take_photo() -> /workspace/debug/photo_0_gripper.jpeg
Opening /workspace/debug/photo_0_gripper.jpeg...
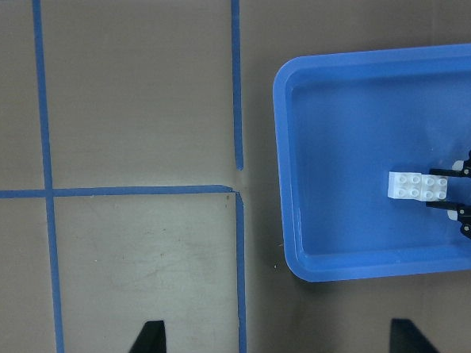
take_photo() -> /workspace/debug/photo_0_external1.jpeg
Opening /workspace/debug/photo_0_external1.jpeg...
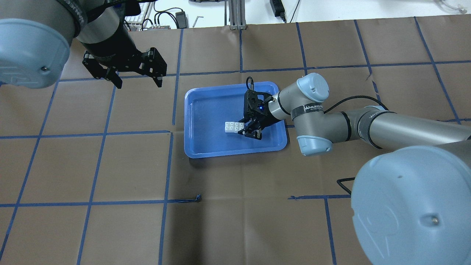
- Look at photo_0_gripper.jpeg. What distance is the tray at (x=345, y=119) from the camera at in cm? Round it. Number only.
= 46
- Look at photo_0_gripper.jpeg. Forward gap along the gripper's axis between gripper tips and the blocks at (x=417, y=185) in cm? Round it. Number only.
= 29
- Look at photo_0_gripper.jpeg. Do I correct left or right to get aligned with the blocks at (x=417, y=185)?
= right
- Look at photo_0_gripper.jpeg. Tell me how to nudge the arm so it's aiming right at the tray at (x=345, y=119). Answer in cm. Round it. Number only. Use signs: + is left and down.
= [-10, -12]
